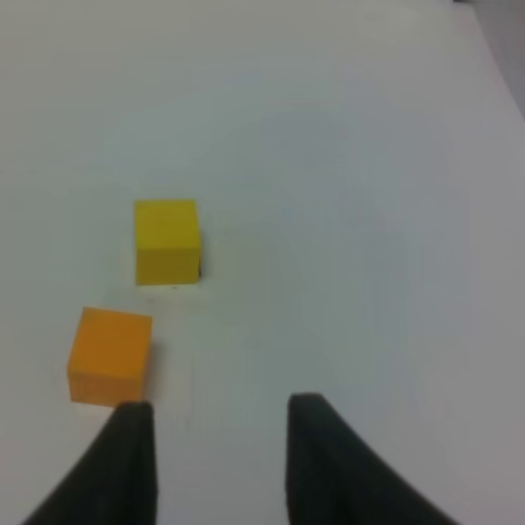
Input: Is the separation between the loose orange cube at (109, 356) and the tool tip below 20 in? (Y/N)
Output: Y
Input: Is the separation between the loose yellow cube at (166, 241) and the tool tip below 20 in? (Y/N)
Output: Y
